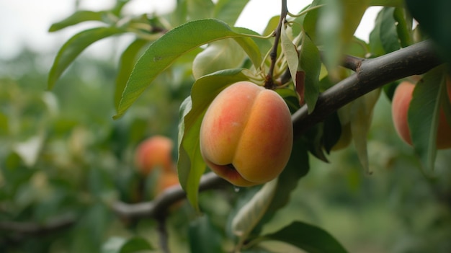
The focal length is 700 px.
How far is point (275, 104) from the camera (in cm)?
48.1
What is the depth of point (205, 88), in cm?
49.6
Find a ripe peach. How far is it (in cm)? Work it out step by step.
Location: (246, 134)
Opposite edges: (244, 185), (248, 81)
Span in pixels = √((248 - 244)² + (185 - 81)²) = 104 px
Physical span ≈ 7.1 cm
Depth = focal length · physical span / span in pixels = 700 · 7.1 / 104 = 47.8 cm
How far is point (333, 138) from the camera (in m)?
0.559
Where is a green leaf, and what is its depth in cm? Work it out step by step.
Location: (174, 51)
Opposite edges: (117, 109), (226, 24)
Span in pixels = √((226 - 117)² + (109 - 24)²) = 138 px
Physical span ≈ 9.6 cm
Depth = focal length · physical span / span in pixels = 700 · 9.6 / 138 = 48.7 cm
